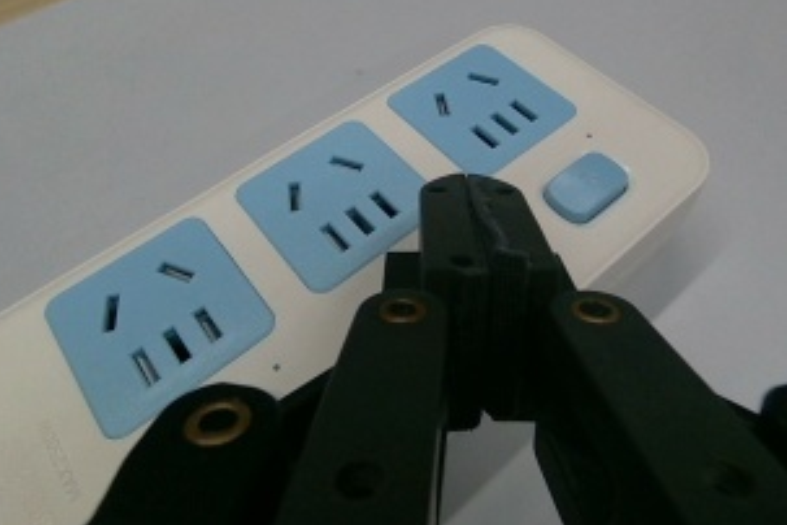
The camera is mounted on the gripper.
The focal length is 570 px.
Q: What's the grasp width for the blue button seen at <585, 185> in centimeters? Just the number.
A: 1.2
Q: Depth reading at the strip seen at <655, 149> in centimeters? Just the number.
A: 12.7
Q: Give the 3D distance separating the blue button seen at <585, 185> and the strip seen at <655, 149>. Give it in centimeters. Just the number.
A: 2.1
